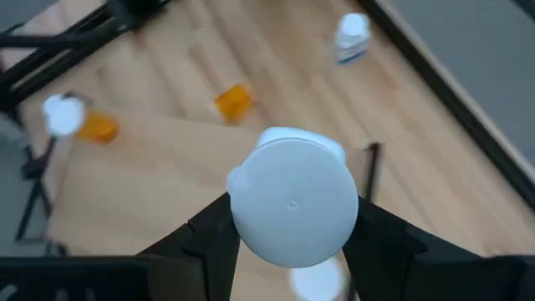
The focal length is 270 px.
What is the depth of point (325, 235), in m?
0.084
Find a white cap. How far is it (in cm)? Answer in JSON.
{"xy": [63, 109], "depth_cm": 31.8}
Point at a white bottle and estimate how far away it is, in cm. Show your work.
Position in the image: (354, 25)
Edge pixels: (335, 38), (368, 38)
Apparent span = 368 - 335 = 33 px
Physical span ≈ 5.0 cm
Depth = focal length * physical span / apparent span = 270 * 5.0 / 33 = 40.9 cm
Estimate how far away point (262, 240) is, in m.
0.086
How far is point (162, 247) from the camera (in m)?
0.061
